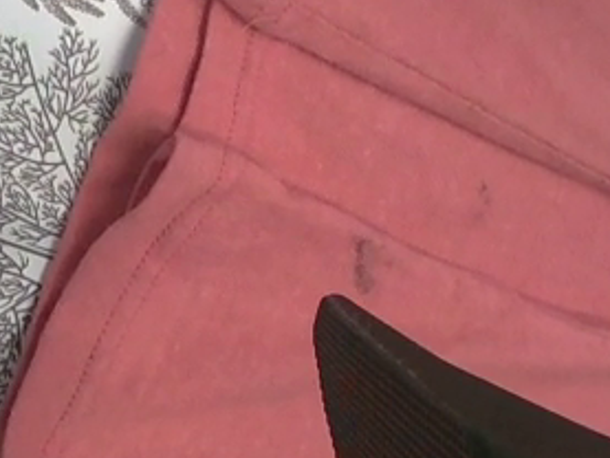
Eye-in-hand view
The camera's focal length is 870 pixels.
* **depth at the spot at pixel <197, 230>:** 21.3 centimeters
* **the spot at pixel <252, 126> z distance from camera:** 22.0 centimeters
* **depth to the spot at pixel <523, 183>:** 27.5 centimeters
* **the spot at pixel <450, 326> distance from viewpoint:** 27.0 centimeters
